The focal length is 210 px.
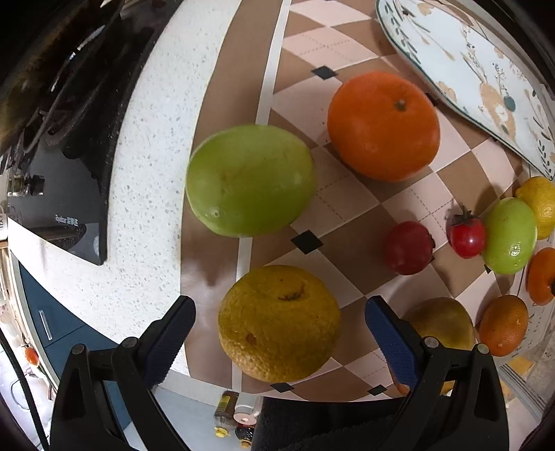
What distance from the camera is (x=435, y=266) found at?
12.0 cm

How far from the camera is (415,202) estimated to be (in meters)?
0.12

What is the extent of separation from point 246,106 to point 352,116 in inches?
3.01

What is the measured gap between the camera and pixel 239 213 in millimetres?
81

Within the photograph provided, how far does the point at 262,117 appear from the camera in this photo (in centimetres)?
12.2

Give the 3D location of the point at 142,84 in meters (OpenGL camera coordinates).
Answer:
(-0.126, 0.140, -0.128)

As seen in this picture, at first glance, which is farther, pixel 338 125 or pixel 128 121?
pixel 128 121

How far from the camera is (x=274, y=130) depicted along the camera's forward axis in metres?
0.08

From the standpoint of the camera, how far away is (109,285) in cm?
15.1

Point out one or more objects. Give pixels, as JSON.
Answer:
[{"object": "glossy black cooktop", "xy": [69, 208]}]

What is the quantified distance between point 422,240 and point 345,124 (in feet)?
0.24

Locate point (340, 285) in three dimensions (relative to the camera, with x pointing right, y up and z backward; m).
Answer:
(0.039, -0.032, -0.128)

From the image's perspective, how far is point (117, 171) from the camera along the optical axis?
13.8 cm

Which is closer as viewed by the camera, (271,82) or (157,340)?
(157,340)

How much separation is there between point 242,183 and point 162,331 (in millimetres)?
71

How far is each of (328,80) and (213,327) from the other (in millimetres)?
193

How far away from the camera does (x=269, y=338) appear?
7.8 centimetres

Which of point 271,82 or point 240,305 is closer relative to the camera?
point 240,305
